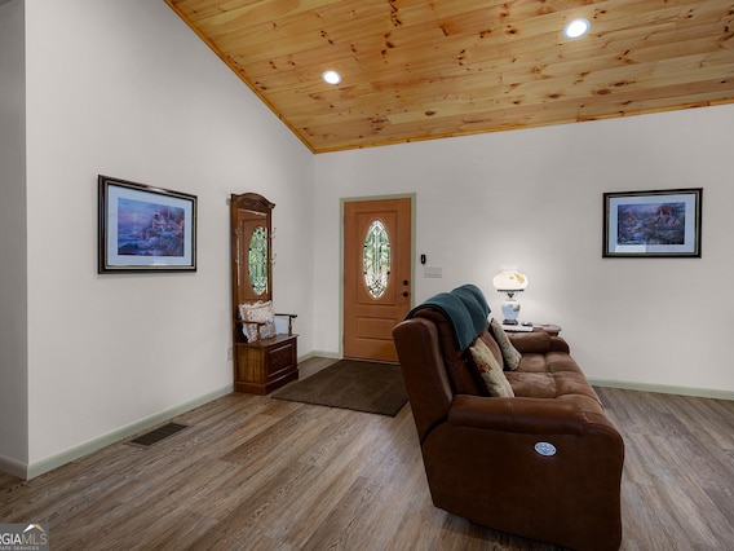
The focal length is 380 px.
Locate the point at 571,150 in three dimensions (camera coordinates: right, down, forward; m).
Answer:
(2.15, -1.30, 3.93)

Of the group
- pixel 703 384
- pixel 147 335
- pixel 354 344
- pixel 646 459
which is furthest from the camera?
pixel 354 344

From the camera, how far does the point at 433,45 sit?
319cm

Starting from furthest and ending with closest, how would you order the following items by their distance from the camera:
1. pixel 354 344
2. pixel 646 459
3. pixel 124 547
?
pixel 354 344, pixel 646 459, pixel 124 547

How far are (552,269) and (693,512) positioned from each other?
8.28 ft

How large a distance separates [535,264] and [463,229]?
885 mm

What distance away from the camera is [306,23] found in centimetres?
314

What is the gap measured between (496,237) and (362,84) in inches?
84.5

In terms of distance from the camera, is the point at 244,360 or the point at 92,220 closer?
the point at 92,220

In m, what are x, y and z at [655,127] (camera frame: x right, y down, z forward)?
(2.82, -1.44, 3.64)

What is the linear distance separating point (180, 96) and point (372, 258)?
8.71ft

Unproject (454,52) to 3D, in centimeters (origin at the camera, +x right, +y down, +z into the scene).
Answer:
(75, -189, 323)

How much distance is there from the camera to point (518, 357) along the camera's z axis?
9.61 feet

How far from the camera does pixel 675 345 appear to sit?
11.9 feet

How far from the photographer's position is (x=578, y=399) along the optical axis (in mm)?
1881

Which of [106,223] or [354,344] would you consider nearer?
[106,223]

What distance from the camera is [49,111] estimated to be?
239 centimetres

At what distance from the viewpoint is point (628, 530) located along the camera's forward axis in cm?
176

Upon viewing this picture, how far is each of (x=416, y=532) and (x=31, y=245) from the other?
2647 mm

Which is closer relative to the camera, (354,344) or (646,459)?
(646,459)

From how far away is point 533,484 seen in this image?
1.62 metres

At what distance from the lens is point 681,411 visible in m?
3.18

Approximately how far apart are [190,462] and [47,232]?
5.45 ft
